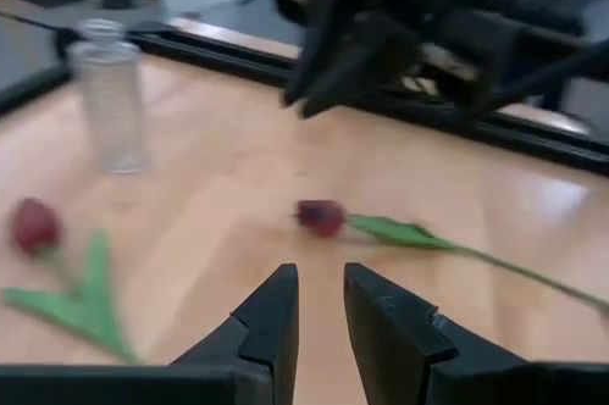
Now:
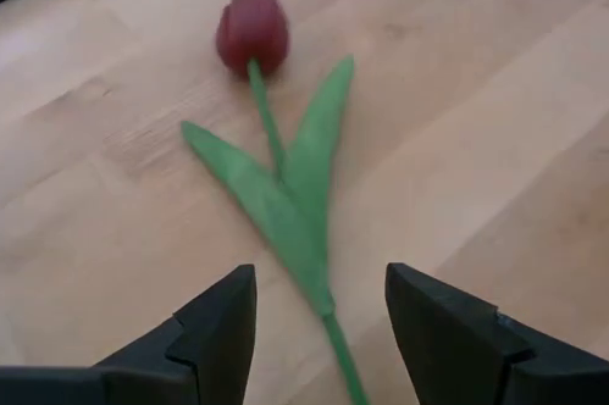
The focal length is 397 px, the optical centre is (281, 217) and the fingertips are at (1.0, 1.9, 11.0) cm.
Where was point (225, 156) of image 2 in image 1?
[39, 298]
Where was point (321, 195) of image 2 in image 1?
[105, 299]
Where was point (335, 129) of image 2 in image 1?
[104, 264]
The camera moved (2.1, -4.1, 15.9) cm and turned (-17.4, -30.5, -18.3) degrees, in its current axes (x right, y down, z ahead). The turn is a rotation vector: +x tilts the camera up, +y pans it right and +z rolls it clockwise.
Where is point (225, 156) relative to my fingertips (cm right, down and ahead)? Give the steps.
Match in image 1: (39, 298)
Lens distortion: too large to triangulate
Depth by eye ≈ 16.2 cm
Right of the camera = (x - centre x) * depth / focal length = (225 - 281) * 16.2 / 397 = -2.3 cm
Down from the camera = (y - centre y) * depth / focal length = (156 - 217) * 16.2 / 397 = -2.5 cm
From the fingertips = (right, down, depth) - fingertips = (-2.3, -2.5, 16.2) - (1.0, 1.9, 11.0) = (-3.3, -4.4, 5.2) cm
Between the fingers? no
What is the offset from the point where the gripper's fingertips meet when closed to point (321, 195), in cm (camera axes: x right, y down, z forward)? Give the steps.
Match in image 1: (105, 299)
Lens distortion: small
Without the rotation = (105, 299) rotated by (17.4, 30.5, 18.3) degrees = (329, 153)
Shift in y = 153 - 195 = -42 px
Pixels from centre = 153 - 217 = -64 px
Depth = (focal length * move down - pixels from centre * move ahead) / shift = (397 * (-4.1) - (-64) * 15.9) / (-42) = (-1627.7 - (-1017.6)) / (-42) = -610.1 / (-42) = 14.5 cm
Right of the camera = (x - centre x) * depth / focal length = (321 - 281) * 14.5 / 397 = 1.5 cm
Down from the camera = (y - centre y) * depth / focal length = (195 - 217) * 14.5 / 397 = -0.8 cm
From the fingertips = (right, down, depth) - fingertips = (1.5, -0.8, 14.5) - (1.0, 1.9, 11.0) = (0.5, -2.7, 3.5) cm
Between the fingers? no
